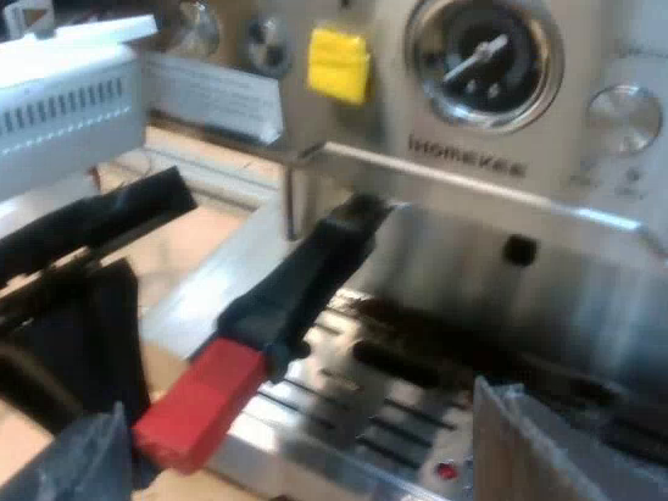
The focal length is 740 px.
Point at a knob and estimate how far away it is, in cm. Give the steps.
Position in the image: (625, 112)
Edge pixels: (624, 85), (624, 155)
Span in pixels = 155 - 85 = 70 px
Actual span ≈ 2.0 cm
Distance from the camera = focal length · actual span / span in pixels = 740 · 2.0 / 70 = 21.1 cm
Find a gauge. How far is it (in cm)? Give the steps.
Position in the image: (485, 60)
Edge pixels: (412, 65), (562, 65)
Span in pixels = 562 - 412 = 150 px
Actual span ≈ 4.5 cm
Distance from the camera = focal length · actual span / span in pixels = 740 · 4.5 / 150 = 22.2 cm
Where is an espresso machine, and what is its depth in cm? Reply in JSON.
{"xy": [504, 118], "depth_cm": 22.6}
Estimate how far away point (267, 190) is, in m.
0.64
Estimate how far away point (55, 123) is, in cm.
22.1
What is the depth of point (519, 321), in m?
0.42
